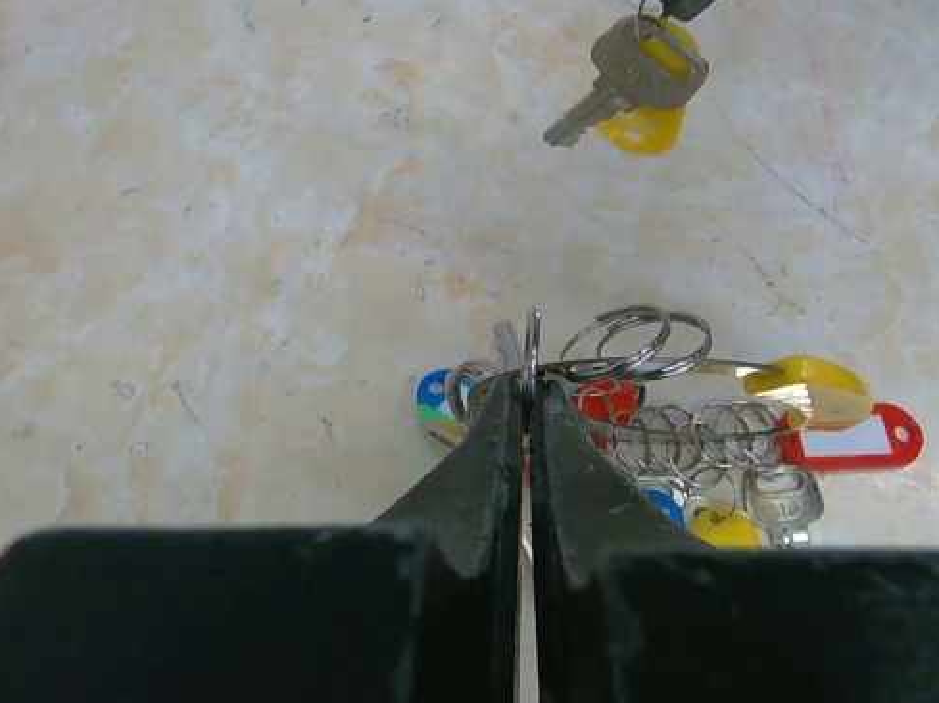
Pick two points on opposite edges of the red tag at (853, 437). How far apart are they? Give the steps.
True span ≈ 4.9 cm
Endpoints: (778, 442), (922, 433)
Span in pixels = √((922 - 778)² + (442 - 433)²) = 144 px
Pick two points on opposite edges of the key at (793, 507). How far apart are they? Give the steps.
True span ≈ 2.4 cm
Endpoints: (747, 507), (822, 507)
Span in pixels = 822 - 747 = 75 px
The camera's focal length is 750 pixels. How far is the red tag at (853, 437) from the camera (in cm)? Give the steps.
Depth = focal length · true span / span in pixels = 750 · 4.9 / 144 = 25.5 cm
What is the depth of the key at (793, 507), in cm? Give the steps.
Depth = focal length · true span / span in pixels = 750 · 2.4 / 75 = 24.0 cm
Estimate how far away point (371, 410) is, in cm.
26.9
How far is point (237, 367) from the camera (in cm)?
27.9
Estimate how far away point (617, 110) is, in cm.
18.1
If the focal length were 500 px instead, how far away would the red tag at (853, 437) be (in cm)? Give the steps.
Depth = focal length · true span / span in pixels = 500 · 4.9 / 144 = 17.0 cm
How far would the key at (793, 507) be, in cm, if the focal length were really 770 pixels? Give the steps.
Depth = focal length · true span / span in pixels = 770 · 2.4 / 75 = 24.6 cm
